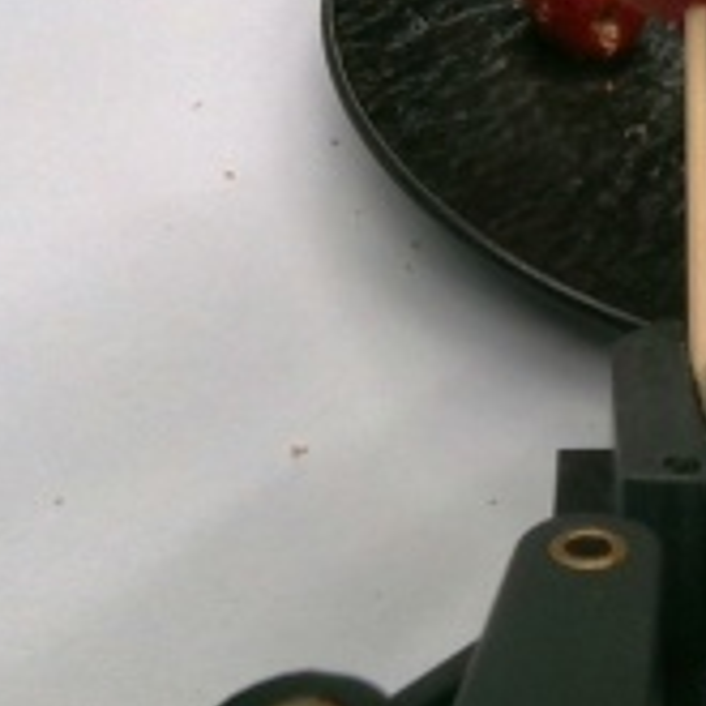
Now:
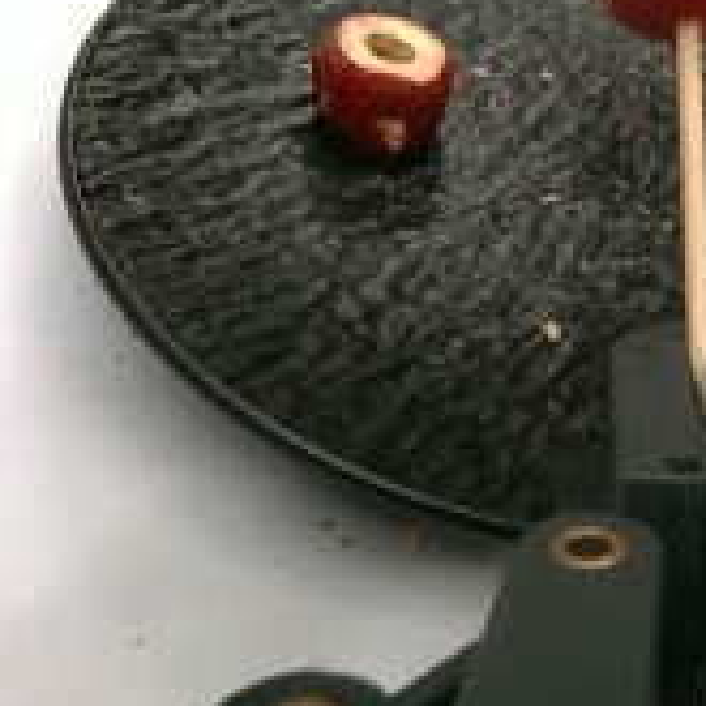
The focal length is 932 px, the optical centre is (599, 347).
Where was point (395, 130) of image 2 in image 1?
[610, 32]
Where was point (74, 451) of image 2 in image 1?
[395, 348]
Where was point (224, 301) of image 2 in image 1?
[508, 200]
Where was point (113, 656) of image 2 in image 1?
[475, 514]
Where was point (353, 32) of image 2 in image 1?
out of view
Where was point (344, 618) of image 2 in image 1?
hidden
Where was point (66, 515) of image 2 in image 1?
[404, 402]
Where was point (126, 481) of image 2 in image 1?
[444, 370]
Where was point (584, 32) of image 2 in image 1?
out of view
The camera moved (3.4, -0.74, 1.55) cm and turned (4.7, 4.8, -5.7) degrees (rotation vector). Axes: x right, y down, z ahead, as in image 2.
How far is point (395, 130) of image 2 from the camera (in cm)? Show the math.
Match in image 1: (610, 32)
Lens distortion: small
Without the rotation = (610, 32) rotated by (-4.7, -4.8, 5.7) degrees = (559, 113)
Disparity in x = 559 − 395 = 164 px
Pixels from centre = 559 − 599 = -40 px
Depth = (focal length × move right − pixels from centre × move ahead) ÷ disparity = (932 × 3.4 − (-40) × 1.55) ÷ 164 = (3168.8 − (-62)) ÷ 164 = 3230.8 ÷ 164 = 19.7 cm
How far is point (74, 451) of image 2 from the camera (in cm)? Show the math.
Match in image 1: (395, 348)
Lens distortion: small
Without the rotation = (395, 348) rotated by (-4.7, -4.8, 5.7) degrees = (308, 401)
Disparity in x = 308 − 74 = 234 px
Pixels from centre = 308 − 599 = -291 px
Depth = (focal length × move right − pixels from centre × move ahead) ÷ disparity = (932 × 3.4 − (-291) × 1.55) ÷ 234 = (3168.8 − (-451.05)) ÷ 234 = 3619.85 ÷ 234 = 15.5 cm
